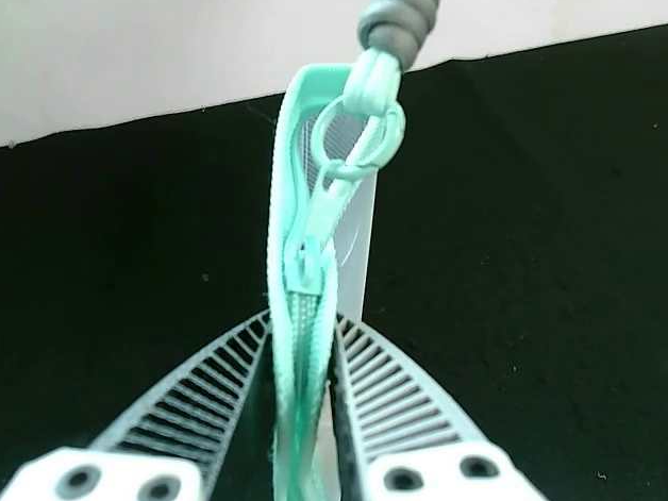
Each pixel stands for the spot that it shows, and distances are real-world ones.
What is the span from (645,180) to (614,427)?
8.26 inches

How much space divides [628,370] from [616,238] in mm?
103

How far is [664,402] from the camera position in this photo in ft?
0.987

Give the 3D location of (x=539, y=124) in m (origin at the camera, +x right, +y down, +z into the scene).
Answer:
(0.184, -0.112, 0.432)

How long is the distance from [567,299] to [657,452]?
105 millimetres

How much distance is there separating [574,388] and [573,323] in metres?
0.044

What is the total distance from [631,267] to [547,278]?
0.062 metres

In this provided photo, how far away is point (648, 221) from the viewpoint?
1.213 feet

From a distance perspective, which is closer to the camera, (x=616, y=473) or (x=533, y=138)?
(x=616, y=473)

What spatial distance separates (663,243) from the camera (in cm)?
35.9

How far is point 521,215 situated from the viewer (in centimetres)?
37.5

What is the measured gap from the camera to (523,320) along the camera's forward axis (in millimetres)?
330

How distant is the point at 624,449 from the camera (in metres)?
0.287

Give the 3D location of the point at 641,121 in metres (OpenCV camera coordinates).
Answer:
(0.277, -0.116, 0.432)

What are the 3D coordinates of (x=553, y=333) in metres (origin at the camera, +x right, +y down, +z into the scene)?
(0.148, 0.056, 0.325)

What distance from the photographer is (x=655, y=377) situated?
30.8 cm

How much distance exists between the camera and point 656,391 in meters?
0.304

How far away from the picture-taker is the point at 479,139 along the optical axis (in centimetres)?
42.3

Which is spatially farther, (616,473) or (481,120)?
(481,120)

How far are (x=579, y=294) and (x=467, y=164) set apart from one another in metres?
0.138
